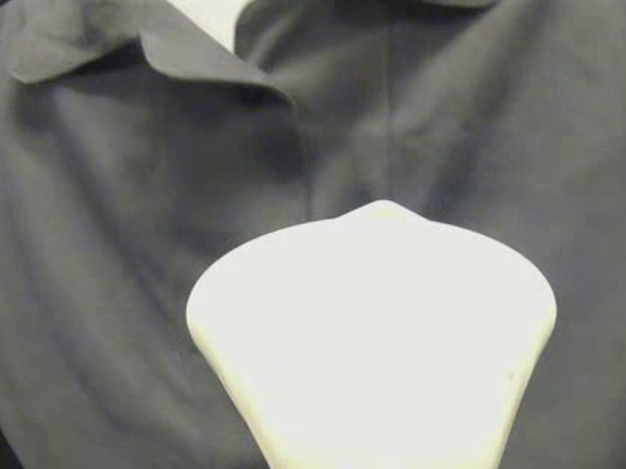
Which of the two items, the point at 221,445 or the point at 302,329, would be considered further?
the point at 221,445

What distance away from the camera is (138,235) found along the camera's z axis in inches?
8.87

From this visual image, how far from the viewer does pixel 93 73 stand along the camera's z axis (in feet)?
0.683

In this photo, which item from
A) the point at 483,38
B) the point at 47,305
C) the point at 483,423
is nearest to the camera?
the point at 483,423

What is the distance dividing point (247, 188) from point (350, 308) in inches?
4.26

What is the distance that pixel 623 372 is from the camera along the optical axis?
192 mm

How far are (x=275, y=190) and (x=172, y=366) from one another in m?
0.115

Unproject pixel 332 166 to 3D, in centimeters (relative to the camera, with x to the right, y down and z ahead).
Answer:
(0.7, -3.4, 20.9)

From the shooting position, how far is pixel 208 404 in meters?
0.239

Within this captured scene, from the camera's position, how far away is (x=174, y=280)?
227mm

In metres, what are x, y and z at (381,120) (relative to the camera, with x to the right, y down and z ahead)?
(0.026, -0.056, 0.200)

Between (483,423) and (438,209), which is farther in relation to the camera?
(438,209)

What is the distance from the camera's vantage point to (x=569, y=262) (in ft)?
0.641

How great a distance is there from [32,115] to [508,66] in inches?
8.85

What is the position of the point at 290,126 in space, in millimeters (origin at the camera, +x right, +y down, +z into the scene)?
(-10, -53, 203)

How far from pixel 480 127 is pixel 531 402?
0.152m

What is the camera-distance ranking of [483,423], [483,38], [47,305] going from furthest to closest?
[47,305]
[483,38]
[483,423]

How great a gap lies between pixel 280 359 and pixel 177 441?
17.0cm

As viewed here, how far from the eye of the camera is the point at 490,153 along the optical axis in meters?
0.195

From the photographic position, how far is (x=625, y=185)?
0.184 meters

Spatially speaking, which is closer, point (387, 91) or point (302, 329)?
point (302, 329)

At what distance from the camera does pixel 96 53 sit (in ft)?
0.656

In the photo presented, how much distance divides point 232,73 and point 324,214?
0.081 m
